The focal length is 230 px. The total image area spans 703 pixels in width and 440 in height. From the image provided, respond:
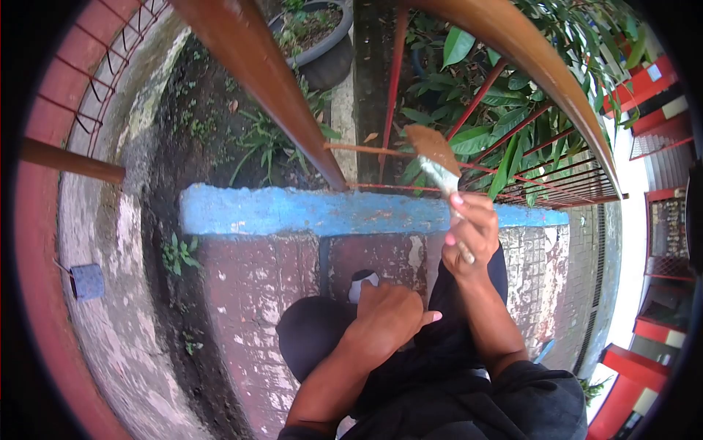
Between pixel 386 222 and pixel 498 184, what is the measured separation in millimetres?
397

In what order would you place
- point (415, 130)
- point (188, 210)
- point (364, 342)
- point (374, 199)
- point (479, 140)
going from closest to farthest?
point (364, 342), point (415, 130), point (479, 140), point (188, 210), point (374, 199)

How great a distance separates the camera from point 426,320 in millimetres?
303

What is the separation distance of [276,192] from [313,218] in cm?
12.4

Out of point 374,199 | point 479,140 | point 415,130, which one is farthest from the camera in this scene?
point 374,199

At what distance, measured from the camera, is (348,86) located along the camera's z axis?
103.0cm

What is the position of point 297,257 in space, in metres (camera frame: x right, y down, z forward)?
(-0.161, 0.102, 0.565)

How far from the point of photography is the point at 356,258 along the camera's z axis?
75.1 centimetres

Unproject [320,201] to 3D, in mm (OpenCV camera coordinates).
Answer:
(-110, -47, 625)

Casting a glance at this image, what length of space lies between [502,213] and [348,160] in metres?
0.824

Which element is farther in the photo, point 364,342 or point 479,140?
point 479,140

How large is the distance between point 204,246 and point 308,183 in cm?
59.8

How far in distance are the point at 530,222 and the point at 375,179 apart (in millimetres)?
1051

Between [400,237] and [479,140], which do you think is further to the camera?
[400,237]

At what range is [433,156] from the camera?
28.3 cm

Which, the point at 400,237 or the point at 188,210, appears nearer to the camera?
the point at 188,210

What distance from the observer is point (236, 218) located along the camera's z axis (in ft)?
1.749

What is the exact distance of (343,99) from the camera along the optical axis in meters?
1.027

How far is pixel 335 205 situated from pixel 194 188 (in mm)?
411

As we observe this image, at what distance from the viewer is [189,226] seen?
477 mm

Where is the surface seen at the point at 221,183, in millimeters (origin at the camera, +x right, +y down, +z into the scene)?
(-472, -119, 656)

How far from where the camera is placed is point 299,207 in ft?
1.963

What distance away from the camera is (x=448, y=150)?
31.2 centimetres
